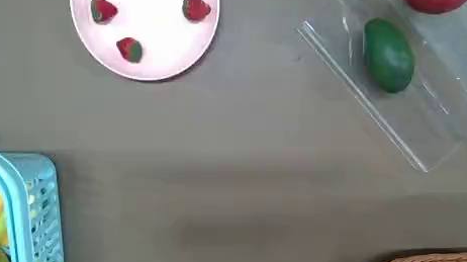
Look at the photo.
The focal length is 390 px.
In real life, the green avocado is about ten centimetres long.
